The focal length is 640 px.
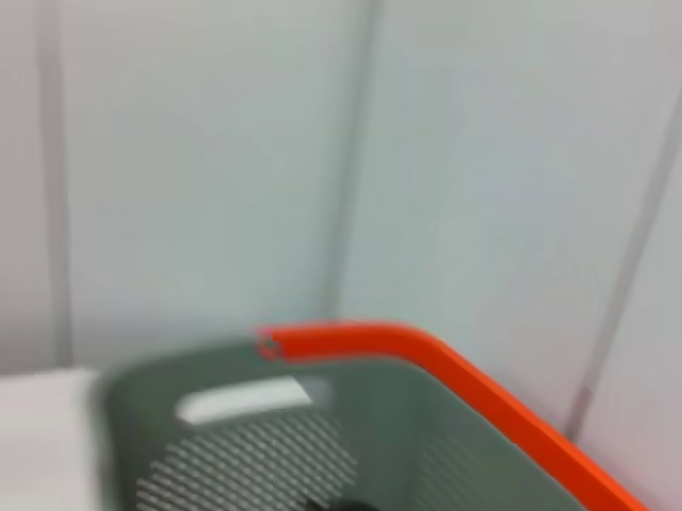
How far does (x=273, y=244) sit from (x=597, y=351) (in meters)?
0.420

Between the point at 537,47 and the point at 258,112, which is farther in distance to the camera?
the point at 258,112

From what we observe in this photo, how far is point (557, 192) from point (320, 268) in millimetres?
396

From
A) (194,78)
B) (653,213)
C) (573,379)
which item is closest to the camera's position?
(653,213)

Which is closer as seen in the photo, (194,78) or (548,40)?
(548,40)

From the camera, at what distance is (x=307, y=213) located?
0.771 meters

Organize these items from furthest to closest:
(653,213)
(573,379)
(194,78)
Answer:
1. (194,78)
2. (573,379)
3. (653,213)

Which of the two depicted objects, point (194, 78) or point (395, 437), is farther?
point (194, 78)

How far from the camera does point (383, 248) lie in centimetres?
70.3

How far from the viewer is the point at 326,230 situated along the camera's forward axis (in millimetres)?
795

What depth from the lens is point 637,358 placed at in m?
0.423

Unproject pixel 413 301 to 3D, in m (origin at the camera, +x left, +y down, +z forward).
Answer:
(-0.068, 0.043, 0.654)

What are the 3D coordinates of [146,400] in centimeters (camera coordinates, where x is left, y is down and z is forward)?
(12.5, 8.8, 40.4)

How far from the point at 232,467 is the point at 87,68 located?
377 millimetres

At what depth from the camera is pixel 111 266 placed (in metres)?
0.693

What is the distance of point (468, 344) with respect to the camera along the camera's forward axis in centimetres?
57.9

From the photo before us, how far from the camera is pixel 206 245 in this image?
2.398ft

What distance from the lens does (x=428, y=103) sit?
1.993 ft

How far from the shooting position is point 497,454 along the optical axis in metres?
0.416

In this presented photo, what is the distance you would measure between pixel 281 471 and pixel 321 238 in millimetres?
355

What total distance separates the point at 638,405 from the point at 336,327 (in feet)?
0.678

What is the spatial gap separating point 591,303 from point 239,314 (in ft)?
1.507

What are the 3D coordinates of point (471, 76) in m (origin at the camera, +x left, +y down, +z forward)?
(-0.105, -0.156, 0.549)
